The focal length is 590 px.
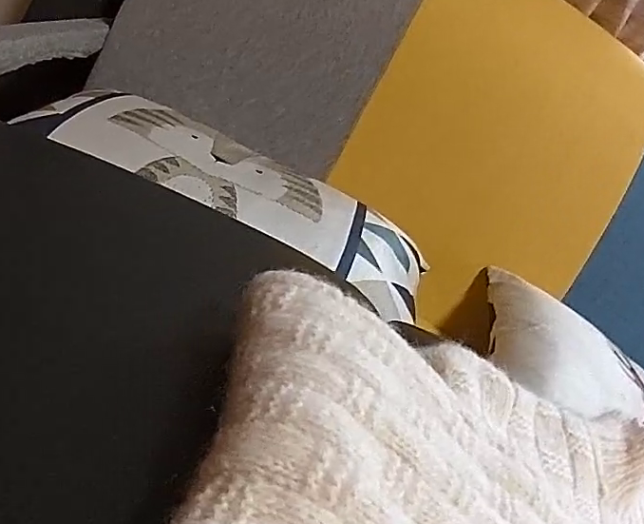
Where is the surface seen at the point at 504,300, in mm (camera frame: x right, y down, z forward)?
(245, 39, 760)

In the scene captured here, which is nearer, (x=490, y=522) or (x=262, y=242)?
(x=490, y=522)

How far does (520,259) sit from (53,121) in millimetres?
625

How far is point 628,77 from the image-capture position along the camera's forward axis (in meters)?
0.774

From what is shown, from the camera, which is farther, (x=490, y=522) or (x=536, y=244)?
(x=536, y=244)

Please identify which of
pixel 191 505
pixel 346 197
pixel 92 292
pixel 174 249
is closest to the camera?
pixel 191 505

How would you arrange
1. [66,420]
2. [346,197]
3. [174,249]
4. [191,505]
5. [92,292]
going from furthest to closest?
[346,197] > [174,249] > [92,292] > [66,420] > [191,505]

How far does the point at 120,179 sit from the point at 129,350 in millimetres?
151

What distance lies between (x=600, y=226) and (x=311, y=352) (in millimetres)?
762

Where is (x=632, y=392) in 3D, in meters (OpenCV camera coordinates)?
(0.411, 0.134, 0.676)

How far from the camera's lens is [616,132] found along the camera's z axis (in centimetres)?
77.8

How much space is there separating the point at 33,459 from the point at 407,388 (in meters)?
0.114

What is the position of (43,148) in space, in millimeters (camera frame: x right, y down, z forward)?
(-156, -75, 313)

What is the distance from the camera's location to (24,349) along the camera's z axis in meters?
0.173

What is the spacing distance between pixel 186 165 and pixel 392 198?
32.4 centimetres

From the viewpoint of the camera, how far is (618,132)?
2.551ft

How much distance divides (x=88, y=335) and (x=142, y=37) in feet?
2.330

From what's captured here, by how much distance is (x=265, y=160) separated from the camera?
0.710 metres

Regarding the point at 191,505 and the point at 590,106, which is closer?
the point at 191,505

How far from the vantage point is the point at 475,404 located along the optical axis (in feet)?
0.724

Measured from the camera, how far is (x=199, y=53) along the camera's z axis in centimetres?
78.3

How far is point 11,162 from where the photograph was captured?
0.283 meters

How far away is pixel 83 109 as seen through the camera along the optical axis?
588 millimetres
